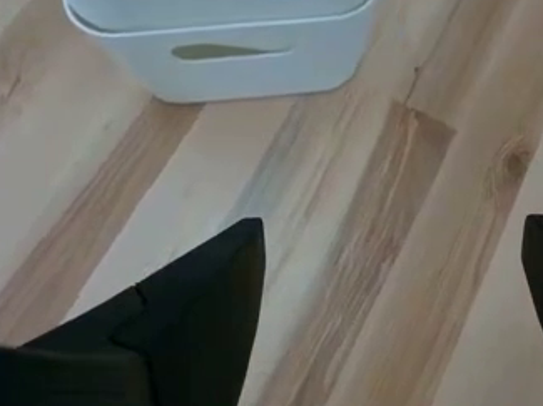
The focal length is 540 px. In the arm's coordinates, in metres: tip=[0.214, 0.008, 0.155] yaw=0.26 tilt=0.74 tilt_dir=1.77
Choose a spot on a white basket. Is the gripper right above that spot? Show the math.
White basket: pixel (269, 57)
Going straight down, the gripper lands at: (347, 319)
Gap right in the image: about -0.040 m
Gap up in the image: about 0.117 m
Image right, in the arm's axes = (cos(yaw), sin(yaw)) = (cos(0.26), sin(0.26)) = (0.966, 0.257)
Image up, in the arm's axes = (-sin(yaw), cos(yaw)) = (-0.257, 0.966)
Move = gap right * image right + gap up * image up = -0.040 * (0.966, 0.257) + 0.117 * (-0.257, 0.966) = (-0.069, 0.103) m
Goal = tip + move = (0.214, 0.008) + (-0.069, 0.103) = (0.145, 0.111) m
Distance to move = sqrt((-0.069)^2 + 0.103^2) = 0.124 m
Lined up (within 0.02 m)? 0.124 >= 0.02, so no
